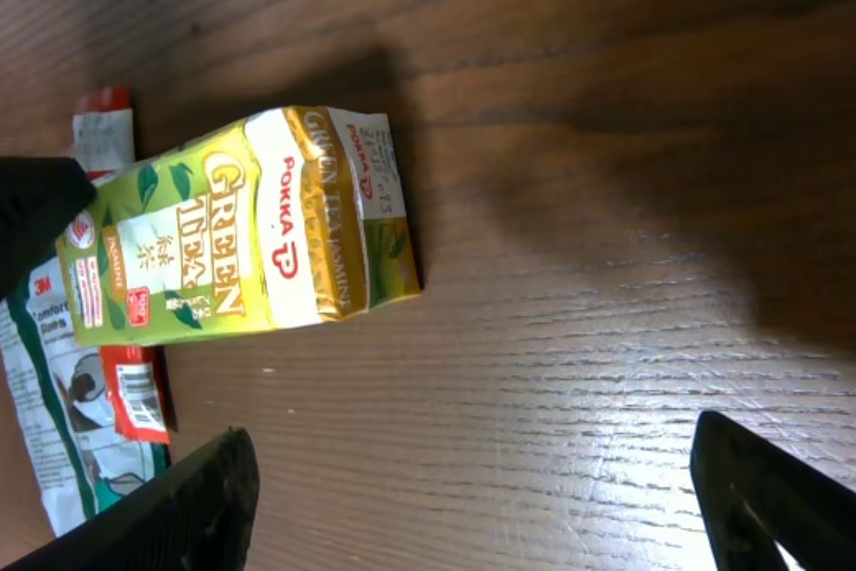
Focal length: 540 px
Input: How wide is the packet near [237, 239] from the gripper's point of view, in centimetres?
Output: That'd be about 5.5cm.
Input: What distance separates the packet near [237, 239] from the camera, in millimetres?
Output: Around 145mm.
